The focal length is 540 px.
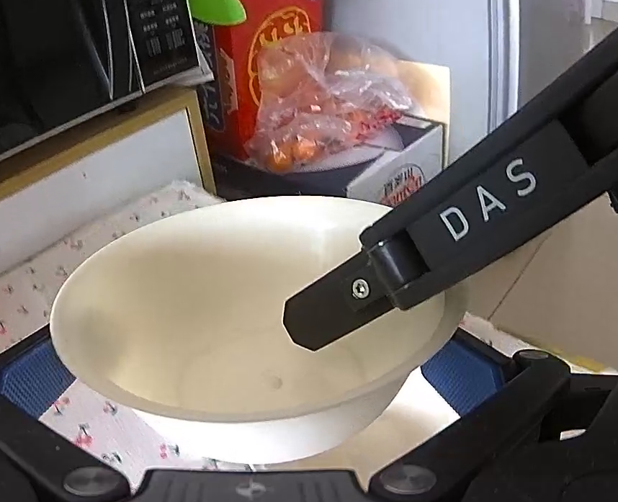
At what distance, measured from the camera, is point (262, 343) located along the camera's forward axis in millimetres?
174

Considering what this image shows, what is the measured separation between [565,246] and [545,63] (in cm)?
34.9

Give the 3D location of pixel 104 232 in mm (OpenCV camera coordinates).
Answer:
(-209, -16, 524)

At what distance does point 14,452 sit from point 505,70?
813 millimetres

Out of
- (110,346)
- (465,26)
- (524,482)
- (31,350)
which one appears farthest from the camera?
(465,26)

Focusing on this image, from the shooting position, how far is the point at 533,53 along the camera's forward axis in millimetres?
749

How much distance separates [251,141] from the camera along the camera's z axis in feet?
2.61

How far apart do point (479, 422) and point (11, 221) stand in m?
0.52

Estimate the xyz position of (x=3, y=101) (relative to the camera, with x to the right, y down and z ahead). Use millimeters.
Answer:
(-264, -126, 399)

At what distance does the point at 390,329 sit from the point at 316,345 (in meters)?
0.02

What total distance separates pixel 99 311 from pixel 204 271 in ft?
0.15

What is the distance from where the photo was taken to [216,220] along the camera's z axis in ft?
0.64

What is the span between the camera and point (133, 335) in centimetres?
15.9

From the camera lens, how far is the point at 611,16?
2.35 meters

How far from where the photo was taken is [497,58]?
738 millimetres

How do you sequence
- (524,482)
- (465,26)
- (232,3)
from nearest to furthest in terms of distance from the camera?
(524,482)
(232,3)
(465,26)

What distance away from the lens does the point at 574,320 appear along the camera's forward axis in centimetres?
80.6

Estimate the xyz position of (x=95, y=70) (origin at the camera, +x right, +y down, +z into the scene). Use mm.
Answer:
(-200, -168, 458)

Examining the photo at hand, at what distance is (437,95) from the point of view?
0.84 metres

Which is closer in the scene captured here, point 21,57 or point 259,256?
point 259,256

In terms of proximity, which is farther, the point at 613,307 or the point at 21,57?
the point at 613,307

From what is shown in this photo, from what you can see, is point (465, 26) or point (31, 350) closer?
point (31, 350)

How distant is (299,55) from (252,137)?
0.14 metres
